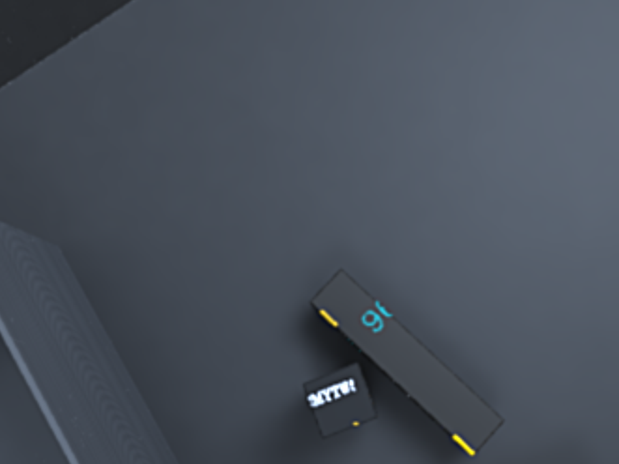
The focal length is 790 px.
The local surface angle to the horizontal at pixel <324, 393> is 0°.
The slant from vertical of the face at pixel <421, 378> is 90°.
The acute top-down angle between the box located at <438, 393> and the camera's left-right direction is 44°.
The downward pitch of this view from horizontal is 79°.
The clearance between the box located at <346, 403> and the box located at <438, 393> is 0.5 cm.
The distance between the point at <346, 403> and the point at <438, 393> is 5.5 cm.
